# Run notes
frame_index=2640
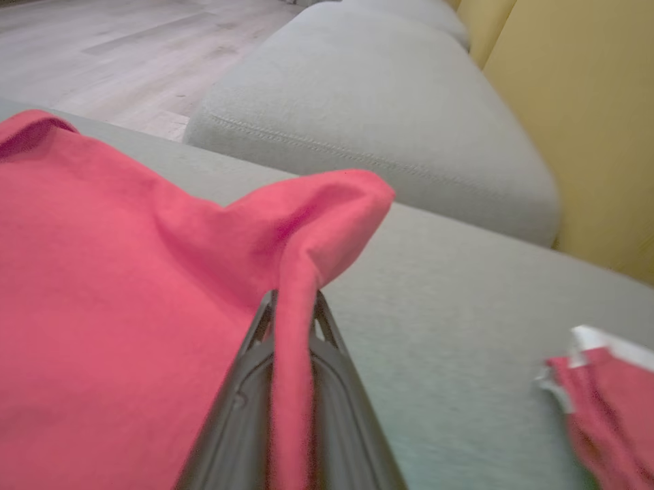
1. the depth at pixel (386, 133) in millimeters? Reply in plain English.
I'd estimate 468 mm.
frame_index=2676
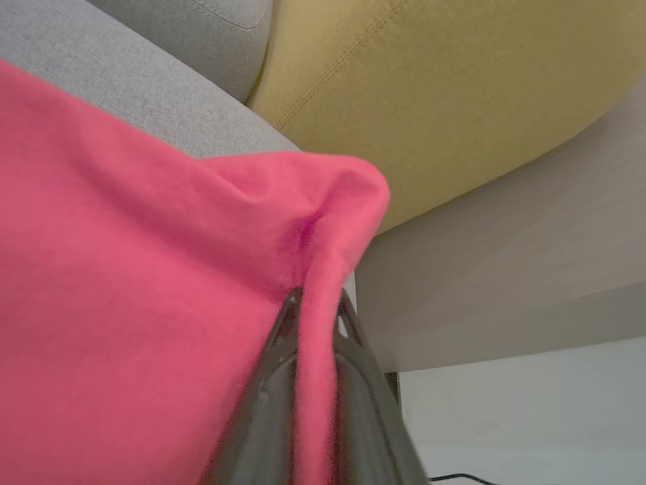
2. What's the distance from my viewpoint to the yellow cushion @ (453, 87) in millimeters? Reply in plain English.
About 352 mm from the camera.
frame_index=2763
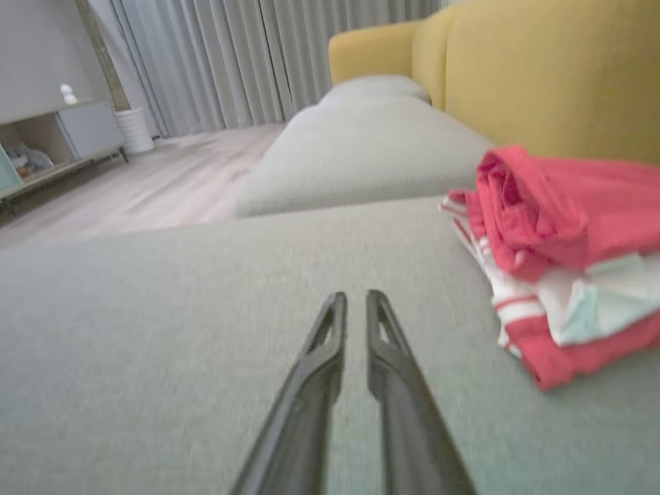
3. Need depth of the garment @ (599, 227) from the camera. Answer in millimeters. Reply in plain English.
178 mm or so.
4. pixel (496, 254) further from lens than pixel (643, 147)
No
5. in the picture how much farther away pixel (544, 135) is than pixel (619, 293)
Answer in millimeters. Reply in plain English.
Something like 404 mm.
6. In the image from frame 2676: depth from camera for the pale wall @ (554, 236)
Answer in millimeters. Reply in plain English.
I'd estimate 412 mm.
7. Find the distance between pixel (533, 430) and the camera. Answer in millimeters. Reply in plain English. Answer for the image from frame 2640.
Pixel (533, 430) sits about 164 mm away.
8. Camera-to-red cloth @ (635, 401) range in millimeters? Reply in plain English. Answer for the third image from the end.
Depth: 151 mm.
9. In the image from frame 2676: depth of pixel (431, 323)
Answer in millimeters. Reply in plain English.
Close to 492 mm.
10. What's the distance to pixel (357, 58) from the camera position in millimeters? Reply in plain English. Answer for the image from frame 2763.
About 2567 mm from the camera.
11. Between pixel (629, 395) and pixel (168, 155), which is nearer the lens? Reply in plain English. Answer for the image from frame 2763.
The closer one is pixel (629, 395).
